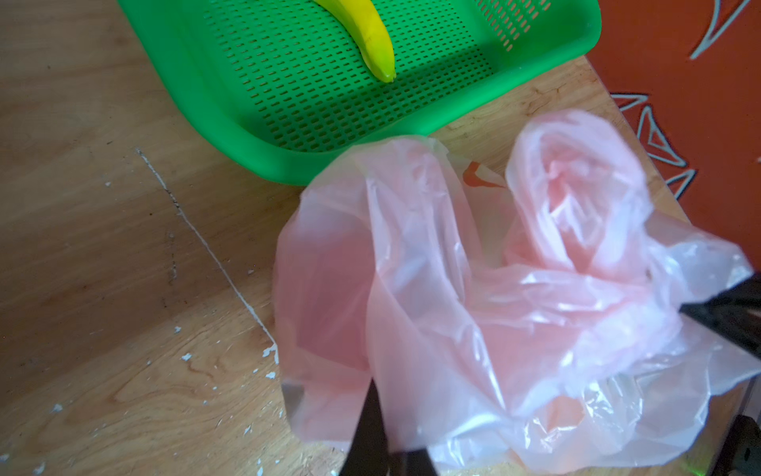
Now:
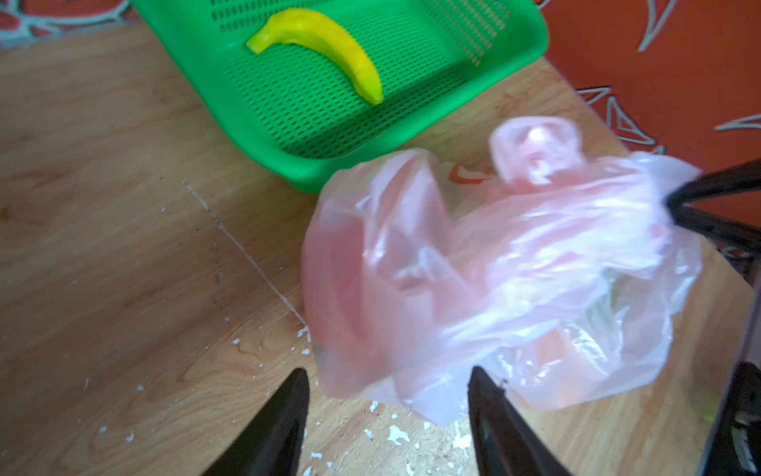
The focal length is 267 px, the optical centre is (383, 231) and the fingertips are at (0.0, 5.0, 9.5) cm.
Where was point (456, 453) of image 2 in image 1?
out of view
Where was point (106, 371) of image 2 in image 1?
[15, 384]
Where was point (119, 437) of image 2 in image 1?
[26, 468]
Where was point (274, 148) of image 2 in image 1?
[245, 130]
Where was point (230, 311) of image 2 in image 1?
[182, 320]
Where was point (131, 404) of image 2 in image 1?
[44, 426]
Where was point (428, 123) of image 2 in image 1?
[449, 119]
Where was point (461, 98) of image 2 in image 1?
[489, 94]
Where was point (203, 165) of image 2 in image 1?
[164, 132]
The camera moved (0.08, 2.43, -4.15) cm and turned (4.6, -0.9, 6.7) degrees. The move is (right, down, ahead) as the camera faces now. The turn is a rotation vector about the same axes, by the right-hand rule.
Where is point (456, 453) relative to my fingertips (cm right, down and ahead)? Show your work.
Match in image 1: out of view, so can't triangulate
Depth ≈ 22.7 cm
Right of the camera ≈ 6.1 cm
Down from the camera ≈ 17.7 cm
From the fingertips = (right, down, depth) - fingertips = (6.1, 17.7, 22.7) - (0.0, 5.0, 9.5) = (6.1, 12.7, 13.2) cm
Would closing now pinch that exact spot? no
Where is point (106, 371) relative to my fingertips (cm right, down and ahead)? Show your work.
Match in image 1: (15, 384)
Lens distortion: small
Without the rotation = (15, 384) rotated by (-4.6, 0.9, -6.7) degrees = (28, 454)
Shift in y = 454 - 371 = 83 px
Pixels from centre = 454 - 231 = 223 px
Depth = (focal length · move down - pixels from centre · move ahead) / shift = (267 · 2.43 - 223 · (-4.15)) / 83 = (648.81 - (-925.45)) / 83 = 1574.26 / 83 = 19.0 cm
Right of the camera ≈ -19.9 cm
Down from the camera ≈ 9.4 cm
From the fingertips = (right, down, depth) - fingertips = (-19.9, 9.4, 19.0) - (0.0, 5.0, 9.5) = (-19.9, 4.4, 9.5) cm
Would closing now pinch that exact spot? no
